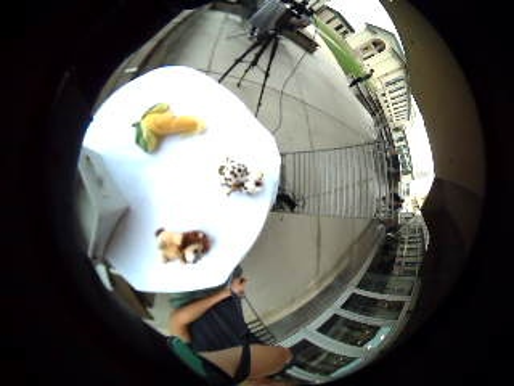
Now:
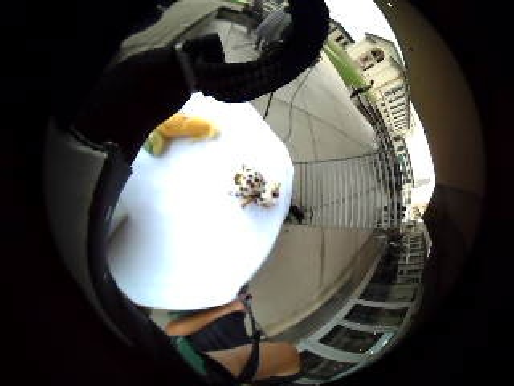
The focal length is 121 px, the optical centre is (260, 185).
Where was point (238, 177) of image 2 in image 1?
[222, 169]
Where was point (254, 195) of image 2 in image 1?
[238, 184]
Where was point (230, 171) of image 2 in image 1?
[217, 163]
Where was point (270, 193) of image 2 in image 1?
[253, 183]
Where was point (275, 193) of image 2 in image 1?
[258, 183]
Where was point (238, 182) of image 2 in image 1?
[223, 173]
